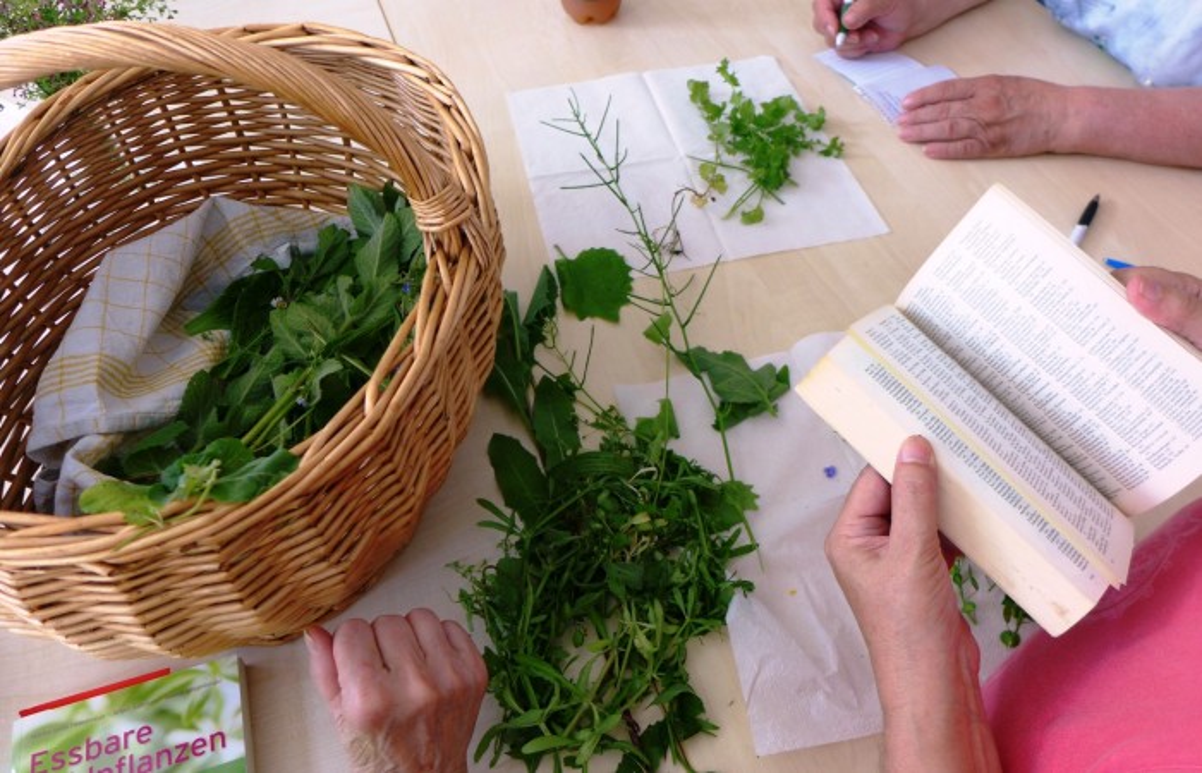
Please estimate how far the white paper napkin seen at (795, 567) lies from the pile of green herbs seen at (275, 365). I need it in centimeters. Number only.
37.4

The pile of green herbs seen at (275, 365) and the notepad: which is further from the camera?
notepad

